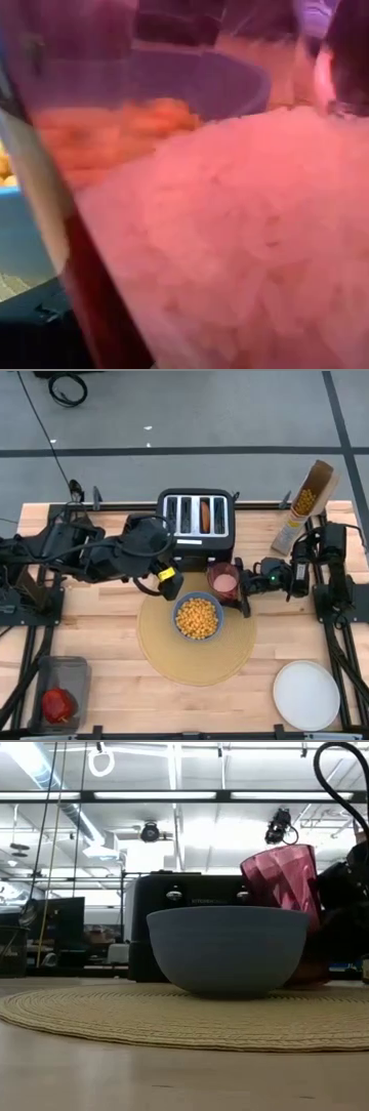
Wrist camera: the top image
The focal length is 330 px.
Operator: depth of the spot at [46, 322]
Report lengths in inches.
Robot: About 2.4 inches
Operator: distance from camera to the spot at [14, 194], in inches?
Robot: About 3.9 inches
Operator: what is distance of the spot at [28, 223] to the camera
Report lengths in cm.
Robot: About 10.5 centimetres
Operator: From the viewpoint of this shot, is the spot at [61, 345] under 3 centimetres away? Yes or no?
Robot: No
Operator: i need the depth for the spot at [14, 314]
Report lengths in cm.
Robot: About 6.2 centimetres
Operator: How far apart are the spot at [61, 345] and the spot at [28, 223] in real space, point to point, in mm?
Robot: About 51 millimetres
